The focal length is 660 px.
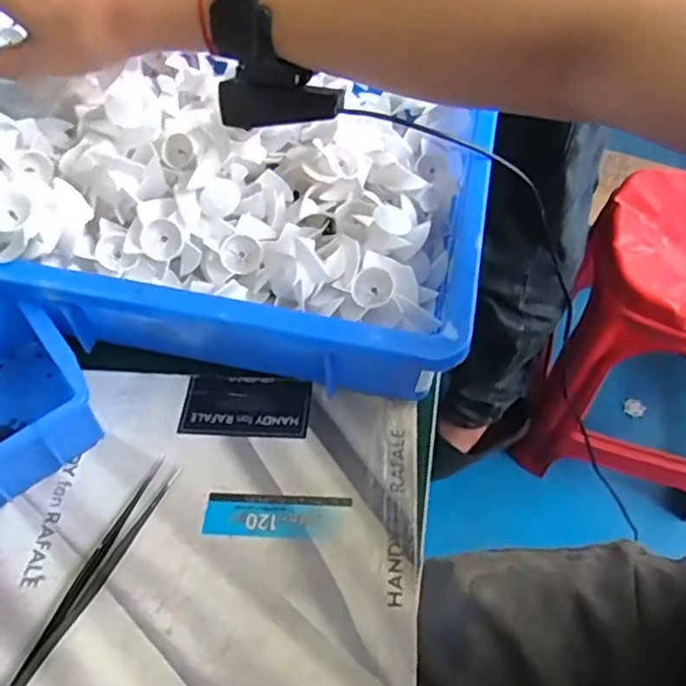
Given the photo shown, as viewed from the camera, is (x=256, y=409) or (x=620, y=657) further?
(x=620, y=657)

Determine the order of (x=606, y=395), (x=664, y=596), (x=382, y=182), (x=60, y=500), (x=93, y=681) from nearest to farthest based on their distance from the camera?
(x=93, y=681) → (x=60, y=500) → (x=382, y=182) → (x=664, y=596) → (x=606, y=395)

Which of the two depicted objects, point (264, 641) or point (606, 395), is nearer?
point (264, 641)

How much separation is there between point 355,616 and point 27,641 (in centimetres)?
14.9

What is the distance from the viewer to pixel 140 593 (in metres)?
0.342

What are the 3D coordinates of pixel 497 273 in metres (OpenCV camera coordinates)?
(0.201, -0.093, 0.840)

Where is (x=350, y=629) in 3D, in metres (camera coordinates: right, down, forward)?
(0.005, 0.131, 0.331)

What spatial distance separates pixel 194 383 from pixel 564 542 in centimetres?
94.4

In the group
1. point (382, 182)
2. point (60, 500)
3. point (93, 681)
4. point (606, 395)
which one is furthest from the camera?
point (606, 395)

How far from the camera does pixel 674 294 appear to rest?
822 millimetres

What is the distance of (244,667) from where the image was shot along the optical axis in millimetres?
325

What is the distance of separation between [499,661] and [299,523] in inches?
7.19

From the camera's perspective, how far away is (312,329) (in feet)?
1.096

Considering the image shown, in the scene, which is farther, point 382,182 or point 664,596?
point 664,596

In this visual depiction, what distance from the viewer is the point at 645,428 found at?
4.022 ft

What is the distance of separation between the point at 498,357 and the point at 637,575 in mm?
494

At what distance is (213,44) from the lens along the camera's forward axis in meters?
0.342

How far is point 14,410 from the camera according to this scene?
0.390 metres

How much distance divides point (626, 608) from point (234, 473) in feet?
0.909

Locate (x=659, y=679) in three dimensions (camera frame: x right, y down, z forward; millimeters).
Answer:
(193, 200, 425)

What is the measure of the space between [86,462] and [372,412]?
15.8cm

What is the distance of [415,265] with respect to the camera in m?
0.400

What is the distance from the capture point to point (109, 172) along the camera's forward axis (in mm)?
376
